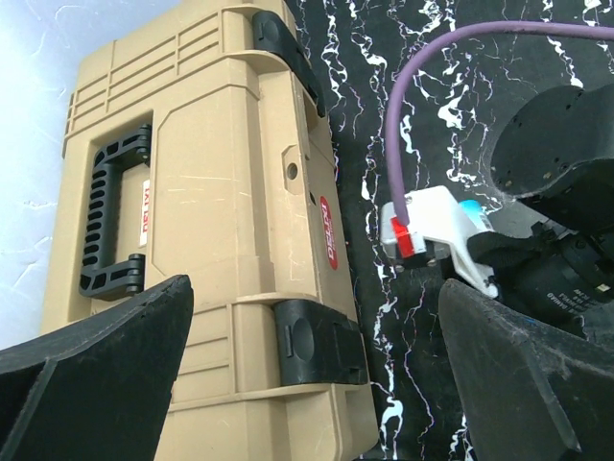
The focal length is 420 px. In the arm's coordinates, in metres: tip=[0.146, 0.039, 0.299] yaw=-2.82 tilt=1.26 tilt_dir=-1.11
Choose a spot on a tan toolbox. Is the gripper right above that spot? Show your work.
Tan toolbox: at (194, 106)
Going straight down, the gripper lands at: (374, 315)
Offset right in the picture ≈ -0.139 m
Offset up in the picture ≈ 0.173 m
Picture right, in the arm's axes = (cos(yaw), sin(yaw)) = (cos(-2.82), sin(-2.82)) = (-0.949, -0.316)
Picture up, in the arm's axes = (-sin(yaw), cos(yaw)) = (0.316, -0.949)
Move = offset right × picture right + offset up × picture up = -0.139 × (-0.949, -0.316) + 0.173 × (0.316, -0.949) = (0.187, -0.120) m
Target = tip + move = (0.146, 0.039) + (0.187, -0.120) = (0.333, -0.081) m
Distance to move = √(0.187² + (-0.120)²) = 0.222 m
Lined up (within 0.02 m)? 0.222 ≥ 0.02, so no
